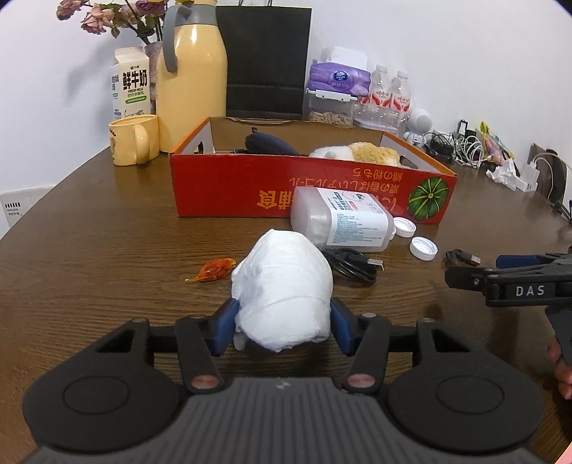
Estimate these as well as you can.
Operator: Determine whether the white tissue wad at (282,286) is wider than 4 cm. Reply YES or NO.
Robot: YES
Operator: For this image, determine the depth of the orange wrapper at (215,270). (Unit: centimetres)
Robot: Roughly 19.6 cm from the viewpoint.
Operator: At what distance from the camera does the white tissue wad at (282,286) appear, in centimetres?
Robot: That's 12.8 cm.
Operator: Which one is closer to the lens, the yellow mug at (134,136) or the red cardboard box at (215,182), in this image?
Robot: It looks like the red cardboard box is nearer.
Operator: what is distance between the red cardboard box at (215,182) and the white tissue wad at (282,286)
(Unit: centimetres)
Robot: Somewhere around 15.9 cm.
